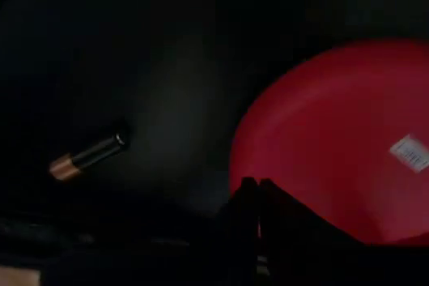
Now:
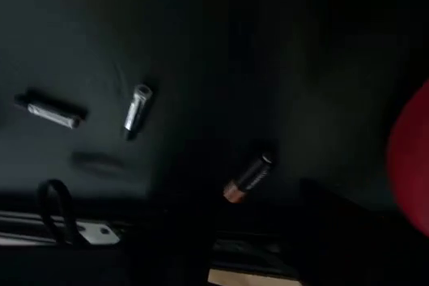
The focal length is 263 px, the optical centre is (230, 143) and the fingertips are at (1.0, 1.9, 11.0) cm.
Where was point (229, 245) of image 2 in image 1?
[23, 229]
